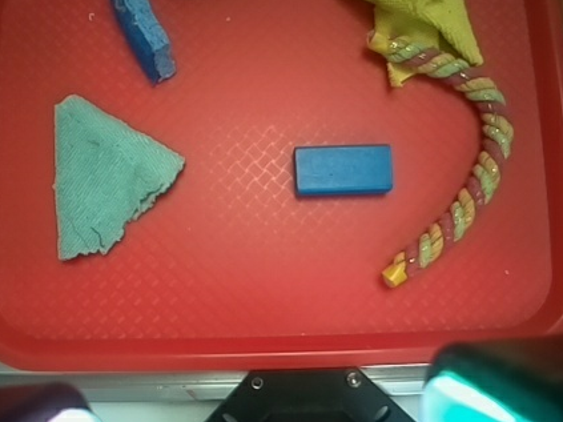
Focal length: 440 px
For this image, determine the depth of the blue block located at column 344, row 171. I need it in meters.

about 0.28m

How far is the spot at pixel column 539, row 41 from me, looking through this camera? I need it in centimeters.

about 32cm

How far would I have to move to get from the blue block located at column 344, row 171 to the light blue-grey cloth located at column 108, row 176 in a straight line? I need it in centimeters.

about 15cm

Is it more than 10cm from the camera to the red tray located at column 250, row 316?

yes

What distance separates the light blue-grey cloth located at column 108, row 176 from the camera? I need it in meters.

about 0.29m

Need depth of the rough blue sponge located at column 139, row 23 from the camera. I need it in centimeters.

about 28cm

